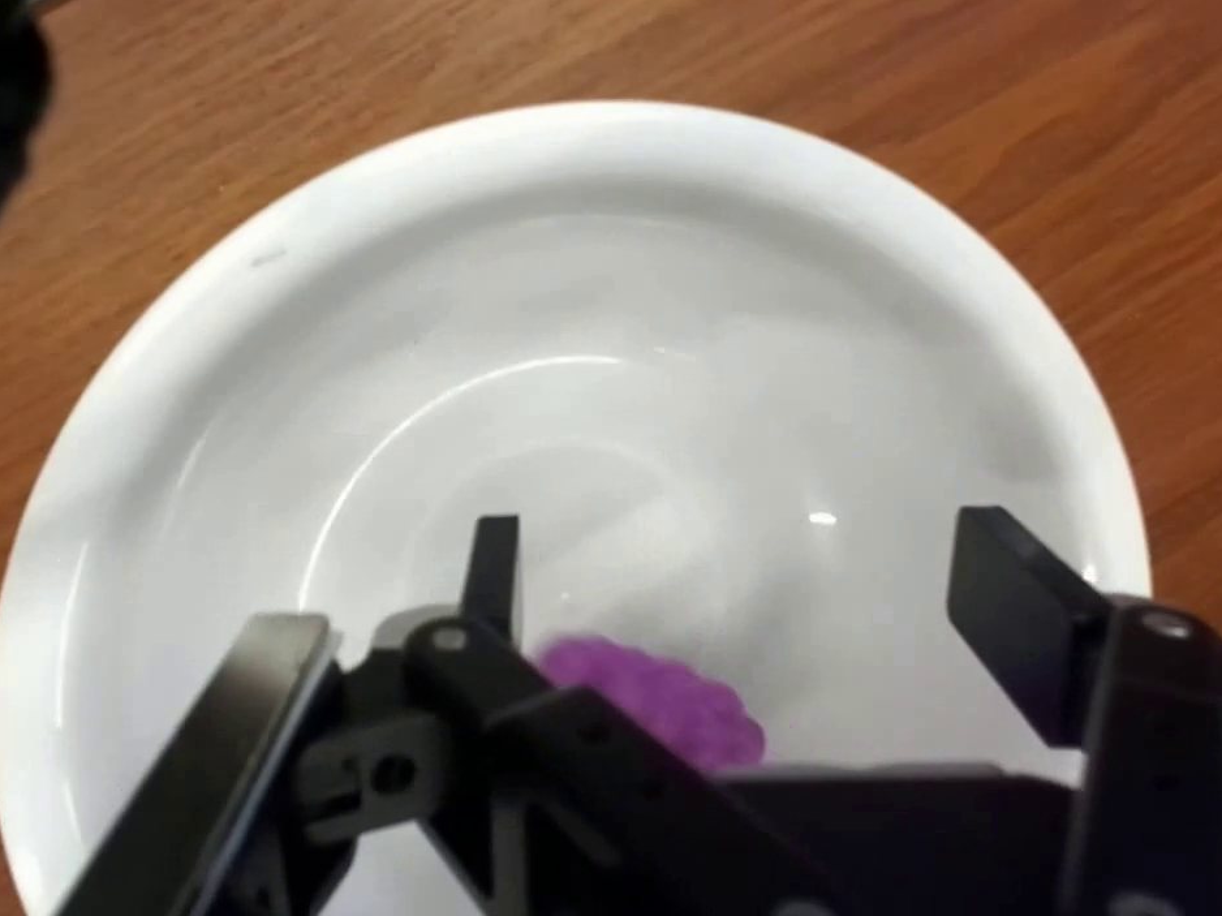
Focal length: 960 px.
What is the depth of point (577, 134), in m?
0.15
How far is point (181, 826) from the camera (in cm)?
8.7
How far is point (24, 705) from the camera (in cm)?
14.6
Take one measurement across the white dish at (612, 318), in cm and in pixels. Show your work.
True span: about 18.6 cm
Opposite edges: (15, 548), (1101, 401)
Span in pixels = sqrt((1101 - 15)^2 + (548 - 401)^2) = 1096 px
